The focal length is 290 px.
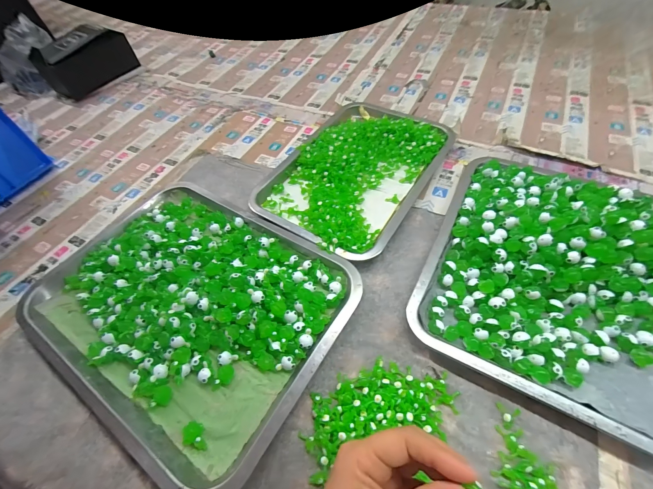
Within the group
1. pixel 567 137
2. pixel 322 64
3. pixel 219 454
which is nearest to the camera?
pixel 219 454

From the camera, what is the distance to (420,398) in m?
0.273

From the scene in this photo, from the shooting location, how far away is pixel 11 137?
470 millimetres

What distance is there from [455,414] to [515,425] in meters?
0.050

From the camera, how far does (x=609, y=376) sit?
0.277 m

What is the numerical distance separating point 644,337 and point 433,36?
730 mm

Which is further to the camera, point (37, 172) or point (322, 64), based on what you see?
point (322, 64)

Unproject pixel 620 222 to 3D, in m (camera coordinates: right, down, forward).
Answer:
(0.333, -0.025, 0.333)

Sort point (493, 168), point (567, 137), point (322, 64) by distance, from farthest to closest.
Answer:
point (322, 64) → point (567, 137) → point (493, 168)

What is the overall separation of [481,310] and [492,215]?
0.118 meters

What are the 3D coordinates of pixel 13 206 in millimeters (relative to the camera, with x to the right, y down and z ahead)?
(-497, -60, 469)

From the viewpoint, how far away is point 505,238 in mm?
341

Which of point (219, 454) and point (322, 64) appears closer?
point (219, 454)

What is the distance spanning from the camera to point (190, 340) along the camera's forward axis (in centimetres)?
31.0

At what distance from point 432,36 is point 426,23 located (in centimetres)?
7.7

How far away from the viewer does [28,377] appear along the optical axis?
31.3 cm

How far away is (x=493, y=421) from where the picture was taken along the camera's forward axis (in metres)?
0.266

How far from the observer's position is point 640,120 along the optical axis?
48.6 centimetres

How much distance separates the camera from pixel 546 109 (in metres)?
0.521

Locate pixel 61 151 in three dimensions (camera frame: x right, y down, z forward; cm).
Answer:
(-51.5, -18.2, 57.3)

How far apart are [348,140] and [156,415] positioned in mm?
430

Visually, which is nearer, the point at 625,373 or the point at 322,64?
the point at 625,373

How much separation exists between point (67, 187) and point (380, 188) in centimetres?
53.1
